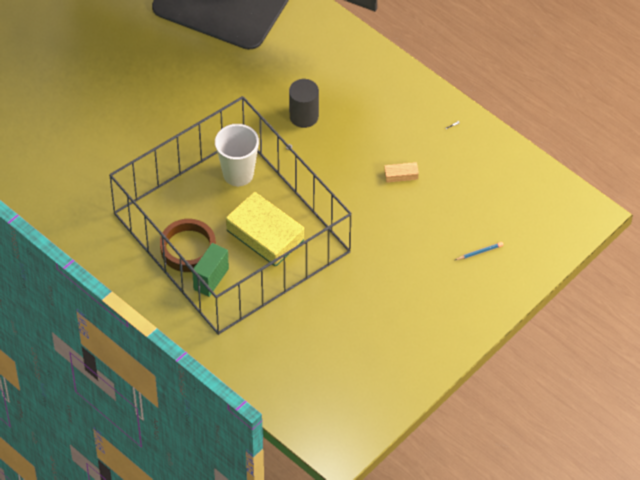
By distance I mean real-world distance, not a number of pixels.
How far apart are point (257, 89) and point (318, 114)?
0.415 feet

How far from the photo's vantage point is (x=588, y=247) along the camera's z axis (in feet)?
13.91

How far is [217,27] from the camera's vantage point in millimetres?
4494

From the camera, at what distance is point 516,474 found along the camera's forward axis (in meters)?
4.77

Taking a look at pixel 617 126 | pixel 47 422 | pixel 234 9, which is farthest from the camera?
pixel 617 126

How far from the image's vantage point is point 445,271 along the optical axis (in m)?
4.21

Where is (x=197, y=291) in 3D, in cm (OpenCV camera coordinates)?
(-20.5, 8.6, 418.4)

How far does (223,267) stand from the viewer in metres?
4.18

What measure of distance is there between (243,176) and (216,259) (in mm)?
196

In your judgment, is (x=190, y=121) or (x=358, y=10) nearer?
(x=190, y=121)

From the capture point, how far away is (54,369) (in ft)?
12.95

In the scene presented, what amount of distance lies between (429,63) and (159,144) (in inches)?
44.19

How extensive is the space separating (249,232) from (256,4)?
1.712 feet

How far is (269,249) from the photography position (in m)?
4.19

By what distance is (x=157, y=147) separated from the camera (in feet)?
13.82

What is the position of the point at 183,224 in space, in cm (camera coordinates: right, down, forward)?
(-23.2, -2.6, 423.8)

